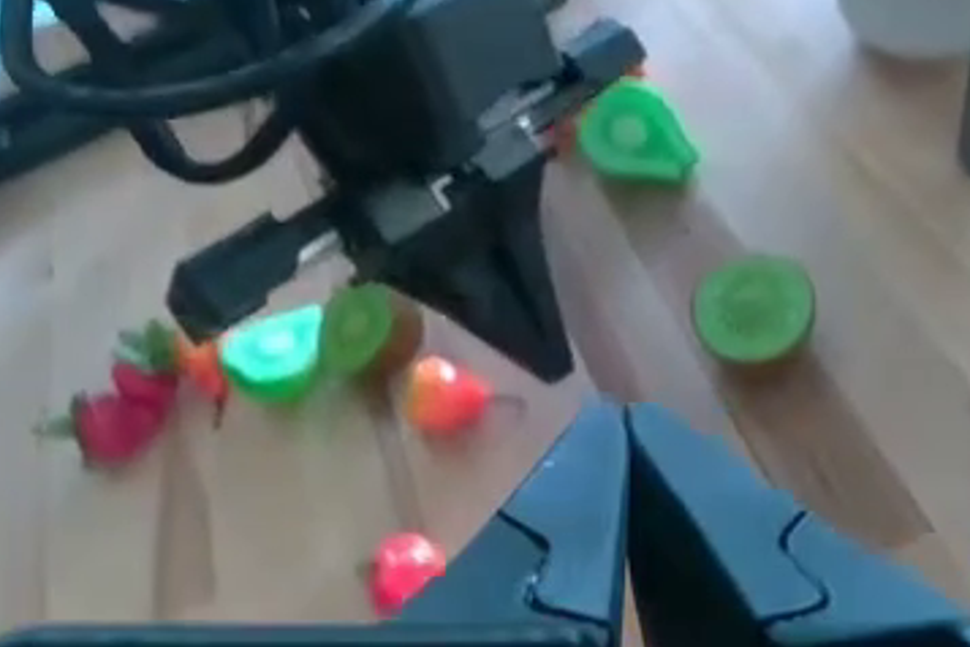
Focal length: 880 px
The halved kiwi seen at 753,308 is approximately 4.6 centimetres in width.
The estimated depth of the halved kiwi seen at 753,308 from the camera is 34.6 centimetres.
